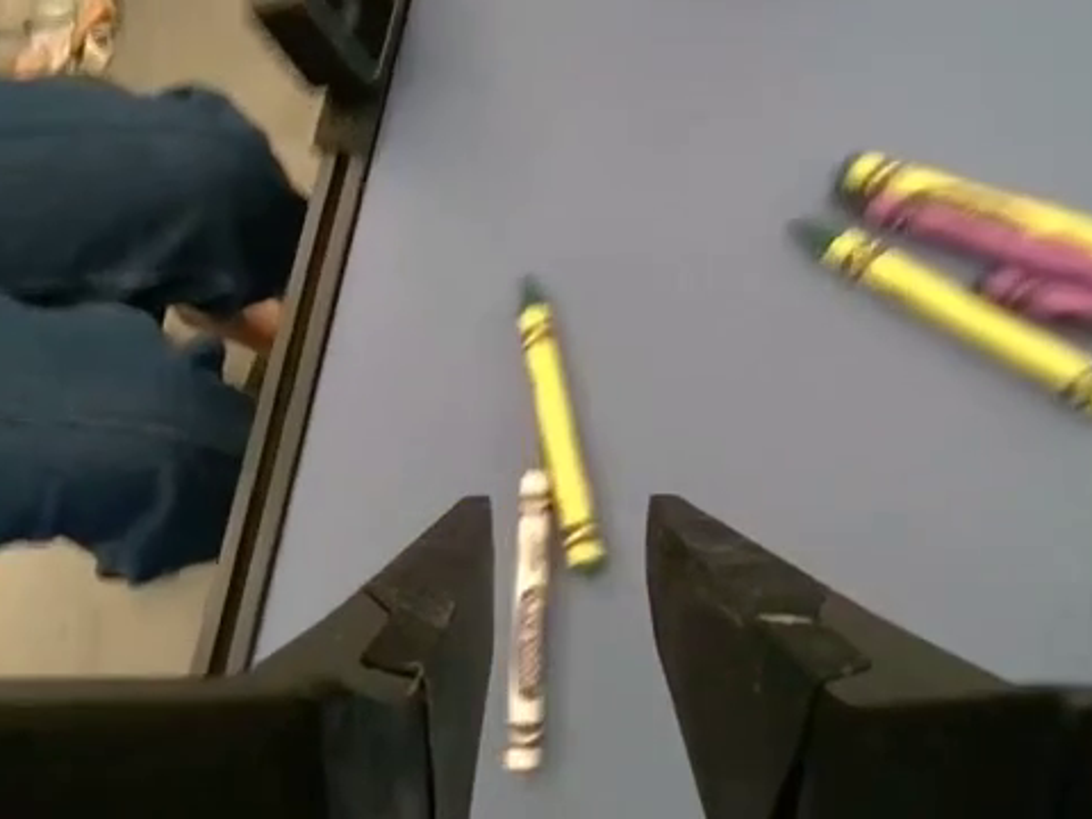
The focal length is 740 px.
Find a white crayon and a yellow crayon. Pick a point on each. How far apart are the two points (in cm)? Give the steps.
White crayon: at (526, 615), depth ~ 20.4 cm
Yellow crayon: at (556, 433), depth ~ 21.3 cm
Difference across the image ~ 5.1 cm
Depth difference = 21.3 - 20.4 = 0.9 cm
Distance = sqrt(difference across the image**2 + depth difference**2) = sqrt(5.1**2 + 0.9**2) = 5.2 cm
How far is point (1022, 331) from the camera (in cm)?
18.2
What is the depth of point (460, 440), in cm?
23.0
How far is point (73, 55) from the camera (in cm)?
161.7
